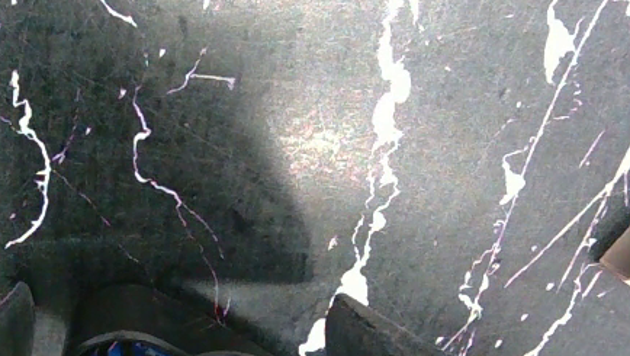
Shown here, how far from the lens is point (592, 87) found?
164mm

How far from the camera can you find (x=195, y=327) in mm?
143

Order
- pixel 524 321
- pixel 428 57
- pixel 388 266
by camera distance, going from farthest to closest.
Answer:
pixel 524 321, pixel 388 266, pixel 428 57

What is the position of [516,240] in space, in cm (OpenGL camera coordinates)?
(5.1, -1.7, -17.8)

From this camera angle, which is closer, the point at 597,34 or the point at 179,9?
the point at 179,9

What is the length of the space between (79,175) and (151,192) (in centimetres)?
1.7

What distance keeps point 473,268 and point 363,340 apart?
6.9 cm

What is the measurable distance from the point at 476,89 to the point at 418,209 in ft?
0.10

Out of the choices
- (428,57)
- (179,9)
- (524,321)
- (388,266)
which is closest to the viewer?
(179,9)

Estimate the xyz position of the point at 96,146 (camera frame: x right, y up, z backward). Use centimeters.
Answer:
(-4.6, 0.7, -12.8)

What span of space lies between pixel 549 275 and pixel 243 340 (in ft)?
0.29

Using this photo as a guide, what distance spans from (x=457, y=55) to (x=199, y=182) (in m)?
0.06

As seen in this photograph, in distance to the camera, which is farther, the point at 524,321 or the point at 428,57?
the point at 524,321

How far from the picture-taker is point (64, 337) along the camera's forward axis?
0.475ft

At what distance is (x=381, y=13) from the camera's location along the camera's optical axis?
13.8cm

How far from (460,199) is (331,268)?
0.117ft

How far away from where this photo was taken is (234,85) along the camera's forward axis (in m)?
0.13

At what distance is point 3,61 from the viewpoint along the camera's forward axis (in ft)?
0.38

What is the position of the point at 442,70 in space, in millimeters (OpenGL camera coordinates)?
(27, 23, -148)

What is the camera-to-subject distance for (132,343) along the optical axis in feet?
0.42

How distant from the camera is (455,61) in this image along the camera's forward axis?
0.486ft

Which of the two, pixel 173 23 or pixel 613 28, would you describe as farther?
pixel 613 28

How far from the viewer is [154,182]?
13.6 cm
